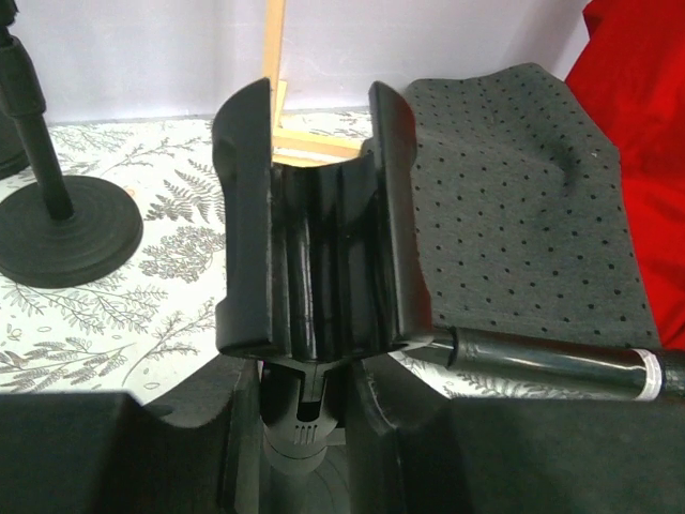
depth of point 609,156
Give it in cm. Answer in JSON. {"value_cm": 42.8}
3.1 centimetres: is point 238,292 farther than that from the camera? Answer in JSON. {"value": true}
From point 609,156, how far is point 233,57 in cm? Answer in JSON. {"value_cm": 37.6}
